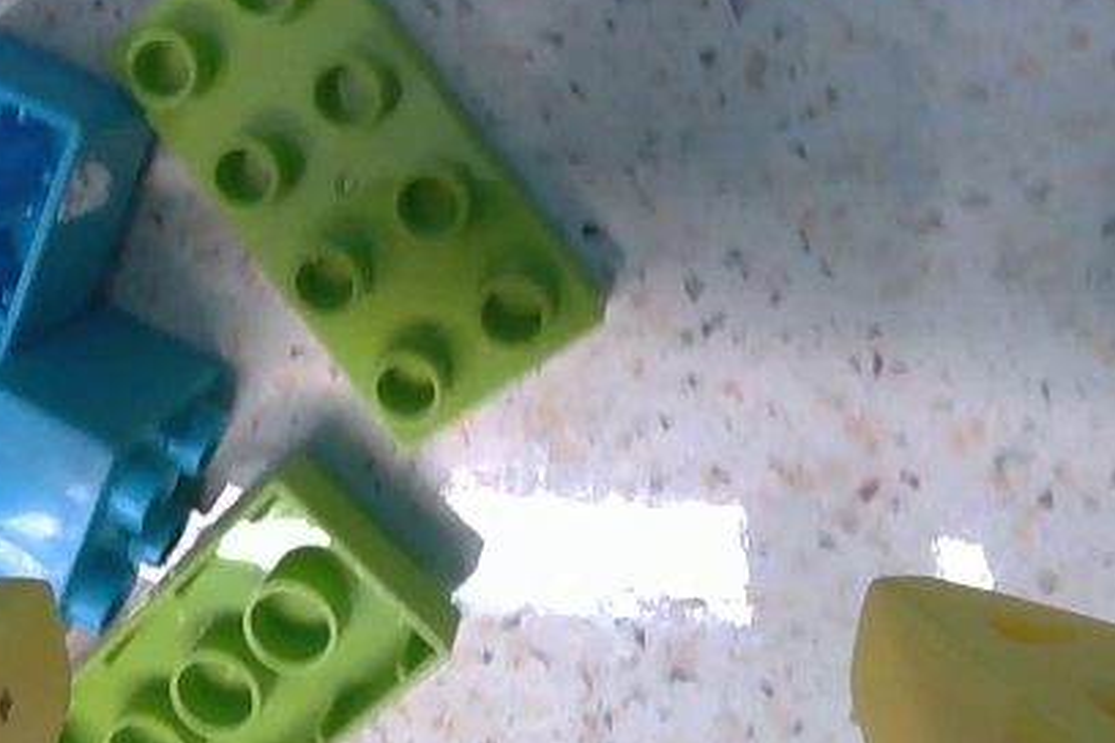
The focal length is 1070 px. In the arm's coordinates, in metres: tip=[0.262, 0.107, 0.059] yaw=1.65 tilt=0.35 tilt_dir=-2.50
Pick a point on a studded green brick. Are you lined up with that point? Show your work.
Studded green brick: pixel (362, 206)
Where the gripper would land: (528, 435)
Error right in the picture: about -0.019 m
Error up in the picture: about 0.032 m
Picture right, in the arm's axes = (cos(yaw), sin(yaw)) = (cos(1.65), sin(1.65)) = (-0.079, 0.997)
Picture up, in the arm's axes = (-sin(yaw), cos(yaw)) = (-0.997, -0.079)
Move = error right * picture right + error up * picture up = -0.019 * (-0.079, 0.997) + 0.032 * (-0.997, -0.079) = (-0.030, -0.021) m
Goal = tip + move = (0.262, 0.107) + (-0.030, -0.021) = (0.232, 0.086) m
Length of the move = sqrt((-0.030)^2 + (-0.021)^2) = 0.037 m
Lined up (within 0.02 m)? 0.037 >= 0.02, so no
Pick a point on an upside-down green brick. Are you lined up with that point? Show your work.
Upside-down green brick: pixel (250, 665)
Where the gripper would land: (528, 435)
Error right in the picture: about -0.036 m
Error up in the picture: about -0.031 m
Picture right, in the arm's axes = (cos(yaw), sin(yaw)) = (cos(1.65), sin(1.65)) = (-0.079, 0.997)
Picture up, in the arm's axes = (-sin(yaw), cos(yaw)) = (-0.997, -0.079)
Move = error right * picture right + error up * picture up = -0.036 * (-0.079, 0.997) + (-0.031) * (-0.997, -0.079) = (0.034, -0.033) m
Goal = tip + move = (0.262, 0.107) + (0.034, -0.033) = (0.296, 0.074) m
Length of the move = sqrt(0.034^2 + (-0.033)^2) = 0.047 m
Lined up (within 0.02 m)? 0.047 >= 0.02, so no
